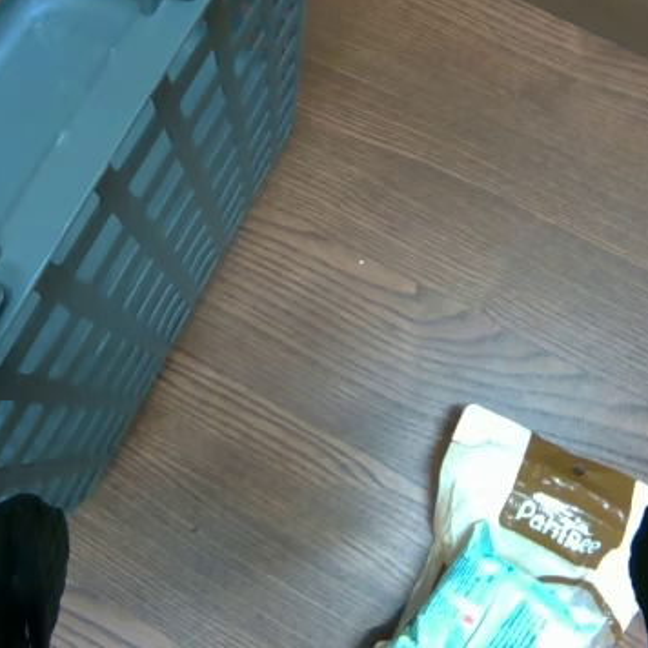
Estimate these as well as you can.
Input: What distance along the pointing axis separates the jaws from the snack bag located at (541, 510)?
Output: The snack bag located at (541, 510): 19.5 cm.
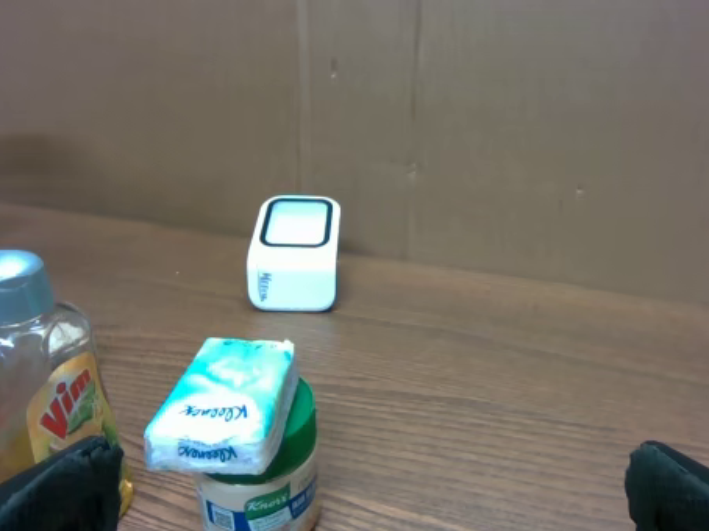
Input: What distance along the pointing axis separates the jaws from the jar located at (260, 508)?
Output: The jar located at (260, 508): 10.8 cm.
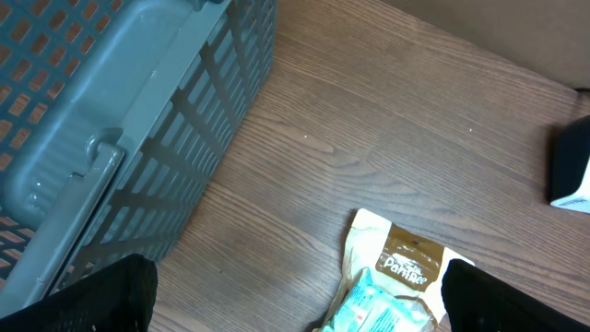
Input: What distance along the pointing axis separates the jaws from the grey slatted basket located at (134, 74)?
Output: The grey slatted basket located at (134, 74): 36.3 cm.
